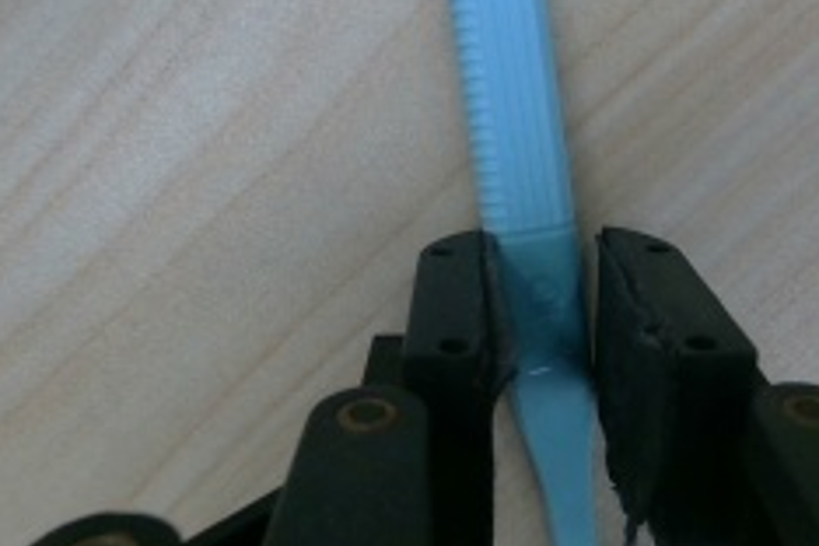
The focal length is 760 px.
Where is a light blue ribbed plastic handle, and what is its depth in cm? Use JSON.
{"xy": [540, 225], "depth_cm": 9.2}
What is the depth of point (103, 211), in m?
0.109
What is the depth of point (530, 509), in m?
0.120
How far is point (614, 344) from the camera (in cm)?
8.5
